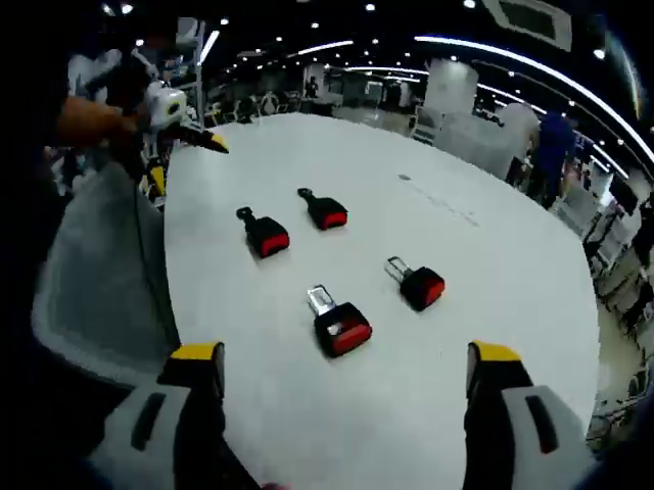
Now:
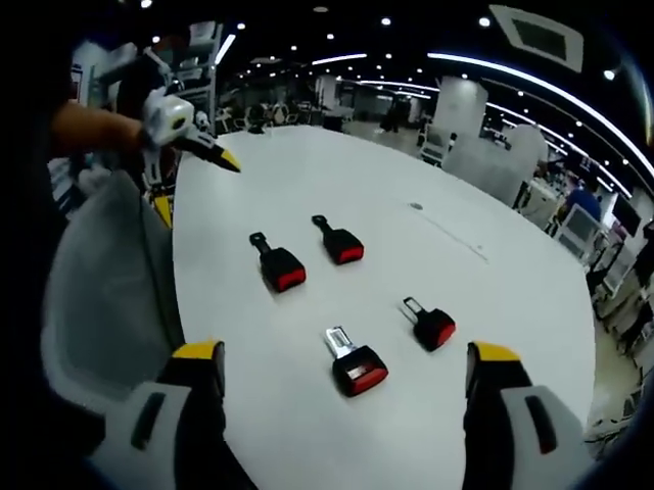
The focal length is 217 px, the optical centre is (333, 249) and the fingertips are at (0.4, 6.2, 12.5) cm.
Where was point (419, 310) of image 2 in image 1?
[405, 270]
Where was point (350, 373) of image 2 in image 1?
[330, 329]
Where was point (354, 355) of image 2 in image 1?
[335, 312]
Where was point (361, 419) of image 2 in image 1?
[344, 379]
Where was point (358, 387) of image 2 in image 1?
[339, 344]
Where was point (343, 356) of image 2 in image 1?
[324, 313]
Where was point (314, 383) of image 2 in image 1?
[295, 344]
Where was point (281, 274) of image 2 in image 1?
[264, 239]
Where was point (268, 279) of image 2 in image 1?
[252, 246]
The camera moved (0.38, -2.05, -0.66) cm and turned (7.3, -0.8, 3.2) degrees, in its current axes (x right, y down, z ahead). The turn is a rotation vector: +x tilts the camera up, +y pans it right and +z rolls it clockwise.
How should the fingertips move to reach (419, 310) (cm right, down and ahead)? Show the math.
In image 1: (405, 270)
Lens distortion: too large to triangulate
Estimated depth ≈ 27.9 cm
Right of the camera ≈ 12.1 cm
Down from the camera ≈ 8.6 cm
From the fingertips = (right, down, depth) - fingertips = (12.1, 8.6, 27.9) - (0.4, 6.2, 12.5) = (11.7, 2.4, 15.4) cm
Between the fingers? no
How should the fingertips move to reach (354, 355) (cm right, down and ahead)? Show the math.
In image 1: (335, 312)
Lens distortion: too large to triangulate
Estimated depth ≈ 21.3 cm
Right of the camera ≈ 2.2 cm
Down from the camera ≈ 11.4 cm
From the fingertips = (right, down, depth) - fingertips = (2.2, 11.4, 21.3) - (0.4, 6.2, 12.5) = (1.8, 5.2, 8.8) cm
Between the fingers? no
